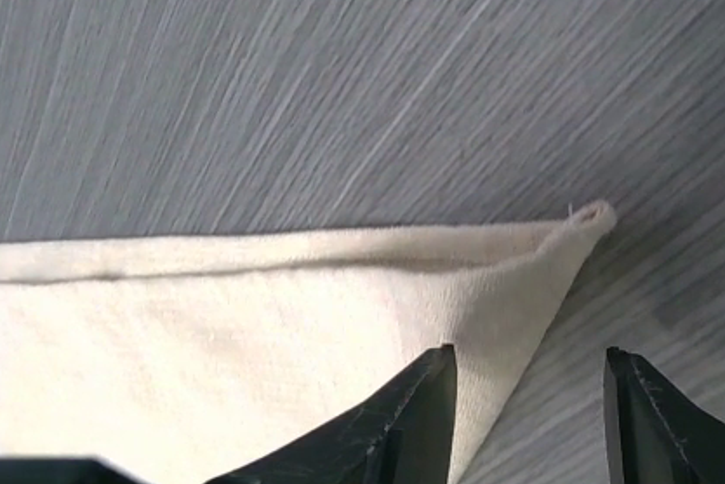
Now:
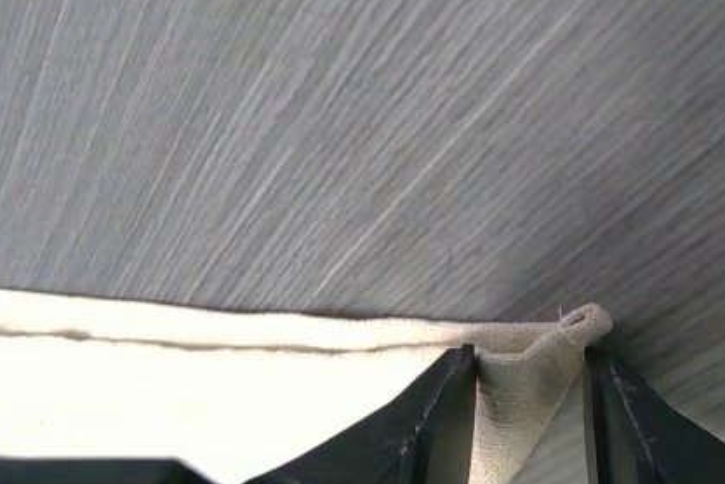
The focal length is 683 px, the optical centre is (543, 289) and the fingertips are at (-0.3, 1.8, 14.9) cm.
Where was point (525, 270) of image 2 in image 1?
[534, 154]
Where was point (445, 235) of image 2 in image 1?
[457, 130]
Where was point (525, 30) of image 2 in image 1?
out of view
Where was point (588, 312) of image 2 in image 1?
[598, 210]
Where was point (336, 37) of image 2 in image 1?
out of view
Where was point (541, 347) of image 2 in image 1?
[551, 245]
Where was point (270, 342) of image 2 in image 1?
[294, 260]
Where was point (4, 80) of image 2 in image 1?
[35, 31]
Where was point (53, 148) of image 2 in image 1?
[82, 93]
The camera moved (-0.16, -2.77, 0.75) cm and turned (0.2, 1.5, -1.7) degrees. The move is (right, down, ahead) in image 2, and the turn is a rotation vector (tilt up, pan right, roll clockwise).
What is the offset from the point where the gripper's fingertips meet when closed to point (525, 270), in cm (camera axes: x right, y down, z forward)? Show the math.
Match in image 1: (534, 154)
Lens distortion: small
With the camera's turn undone = (534, 154) rotated by (-0.2, -1.5, 1.7) degrees = (520, 156)
Disparity in y = 156 − 270 = -114 px
Pixels from centre = 156 − 289 = -133 px
Depth = (focal length × move down − pixels from centre × move ahead) ÷ disparity = (683 × (-2.77) − (-133) × 0.75) ÷ (-114) = (-1891.91 − (-99.75)) ÷ (-114) = -1792.16 ÷ (-114) = 15.7 cm
Right of the camera = (x − centre x) × depth ÷ focal length = (525 − 543) × 15.7 ÷ 683 = -0.4 cm
Down from the camera = (y − centre y) × depth ÷ focal length = (270 − 289) × 15.7 ÷ 683 = -0.4 cm
From the fingertips = (right, down, depth) − fingertips = (-0.4, -0.4, 15.7) − (-0.3, 1.8, 14.9) = (-0.1, -2.2, 0.8) cm
If I closed now, would that point be between the fingertips? no
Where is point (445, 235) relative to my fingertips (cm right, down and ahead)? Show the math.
Match in image 1: (457, 130)
Lens distortion: small
With the camera's turn undone = (457, 130) rotated by (-0.2, -1.5, 1.7) degrees = (444, 129)
Disparity in y = 129 − 235 = -106 px
Pixels from centre = 129 − 289 = -160 px
Depth = (focal length × move down − pixels from centre × move ahead) ÷ disparity = (683 × (-2.77) − (-160) × 0.75) ÷ (-106) = (-1891.91 − (-120)) ÷ (-106) = -1771.91 ÷ (-106) = 16.7 cm
Right of the camera = (x − centre x) × depth ÷ focal length = (445 − 543) × 16.7 ÷ 683 = -2.4 cm
Down from the camera = (y − centre y) × depth ÷ focal length = (235 − 289) × 16.7 ÷ 683 = -1.3 cm
From the fingertips = (right, down, depth) − fingertips = (-2.4, -1.3, 16.7) − (-0.3, 1.8, 14.9) = (-2.1, -3.1, 1.8) cm
If I closed now, would that point be between the fingertips? no
